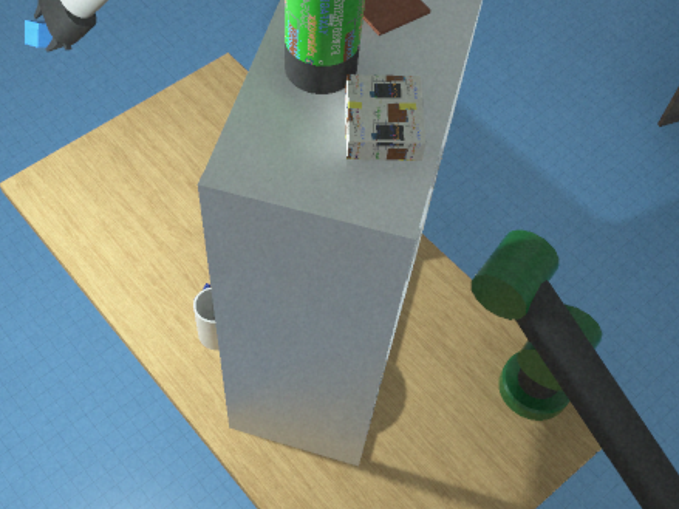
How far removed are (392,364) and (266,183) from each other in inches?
26.66

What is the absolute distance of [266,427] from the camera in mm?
1308

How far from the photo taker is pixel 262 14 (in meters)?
2.856

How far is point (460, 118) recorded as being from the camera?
2660 millimetres

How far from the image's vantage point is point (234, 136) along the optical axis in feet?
2.808

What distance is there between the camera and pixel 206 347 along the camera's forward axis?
1.429m

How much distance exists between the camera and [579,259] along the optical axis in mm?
2408

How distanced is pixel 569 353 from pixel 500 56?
1793 millimetres

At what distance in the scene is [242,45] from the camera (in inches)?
109.28

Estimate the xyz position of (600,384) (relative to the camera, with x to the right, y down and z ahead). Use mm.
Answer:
(356, 178, 1196)

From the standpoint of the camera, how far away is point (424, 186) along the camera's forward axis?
2.744 feet

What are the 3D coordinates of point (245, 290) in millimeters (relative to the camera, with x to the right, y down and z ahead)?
(-107, 40, 967)

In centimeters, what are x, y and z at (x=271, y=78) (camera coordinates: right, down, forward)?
(-7.1, -18.3, 90.1)

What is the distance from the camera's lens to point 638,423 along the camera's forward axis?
3.931 feet
